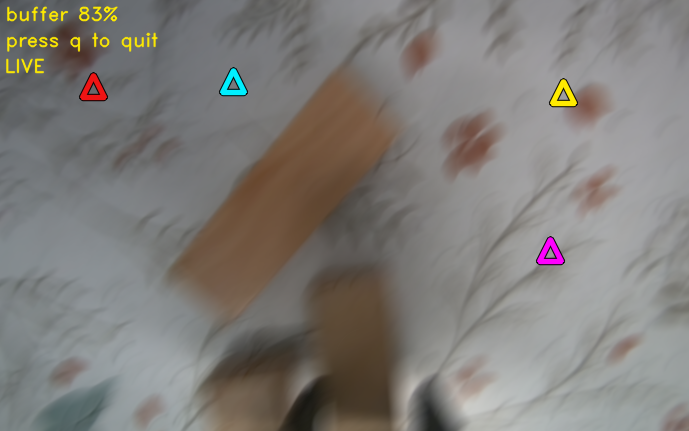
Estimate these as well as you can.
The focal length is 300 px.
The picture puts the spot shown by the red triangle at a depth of 10.0 cm.
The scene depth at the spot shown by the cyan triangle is 9.7 cm.
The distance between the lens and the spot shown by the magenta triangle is 9.5 cm.
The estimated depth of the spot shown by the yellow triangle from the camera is 9.0 cm.
